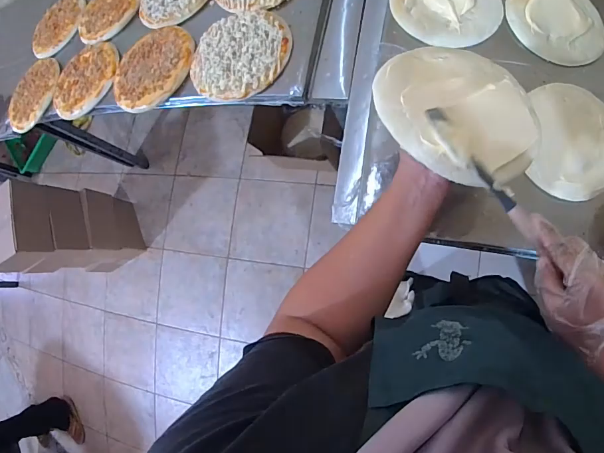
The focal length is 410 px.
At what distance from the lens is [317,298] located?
386 mm

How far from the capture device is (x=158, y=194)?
1595 millimetres

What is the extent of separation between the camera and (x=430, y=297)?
0.502 metres

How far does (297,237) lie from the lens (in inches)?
54.95

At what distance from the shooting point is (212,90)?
693mm

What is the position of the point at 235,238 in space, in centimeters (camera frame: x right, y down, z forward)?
(-24.6, 4.1, 149.2)

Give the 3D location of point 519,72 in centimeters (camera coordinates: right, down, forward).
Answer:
(35.9, -27.6, 59.6)

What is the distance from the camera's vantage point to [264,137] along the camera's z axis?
4.203 feet

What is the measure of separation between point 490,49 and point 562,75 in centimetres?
13.7

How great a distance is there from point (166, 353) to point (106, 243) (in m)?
0.489

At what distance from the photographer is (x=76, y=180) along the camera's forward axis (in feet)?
5.519

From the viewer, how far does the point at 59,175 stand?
1733mm

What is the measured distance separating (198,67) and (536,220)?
633 millimetres

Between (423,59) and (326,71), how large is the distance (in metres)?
0.303

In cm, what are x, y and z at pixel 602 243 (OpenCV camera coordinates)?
(48.8, 2.0, 53.8)

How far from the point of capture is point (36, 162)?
1.733 metres

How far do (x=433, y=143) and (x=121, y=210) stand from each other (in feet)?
4.612
